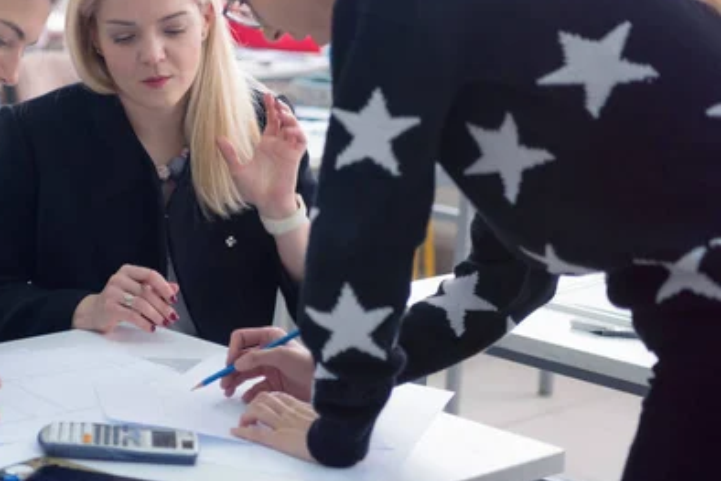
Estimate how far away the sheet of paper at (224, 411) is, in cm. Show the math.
Opposite edges: (105, 382), (427, 429)
Real size ≈ 32.4 cm
Size in the image = √((427 − 105)² + (429 − 382)²) = 325 px
Focal length ≈ 1300 px
Distance from the camera = focal length × real size ÷ size in the image = 1300 × 32.4 ÷ 325 = 129.6 cm
